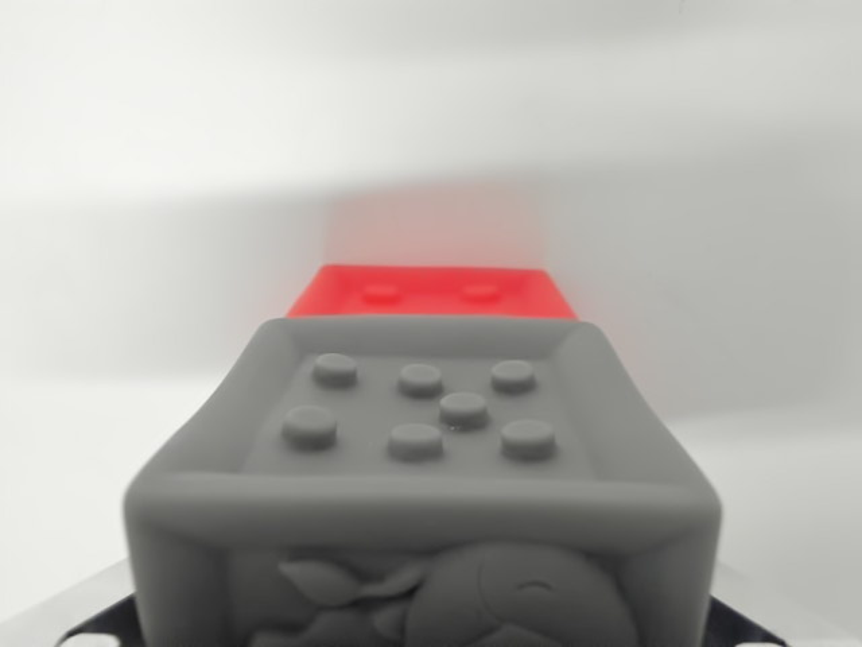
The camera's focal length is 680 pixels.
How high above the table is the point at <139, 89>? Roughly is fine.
around 0 centimetres
